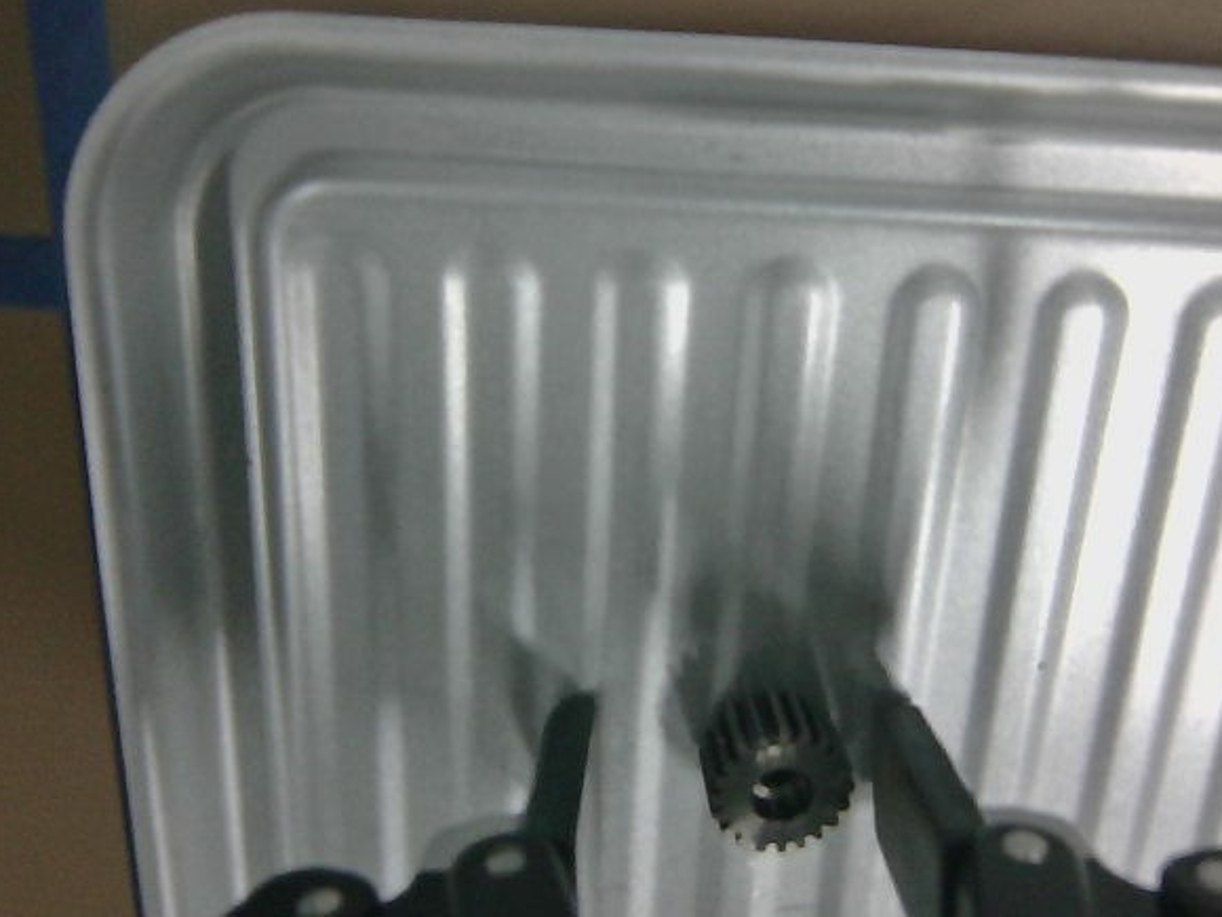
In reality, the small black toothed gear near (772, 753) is 0.8 inches wide.
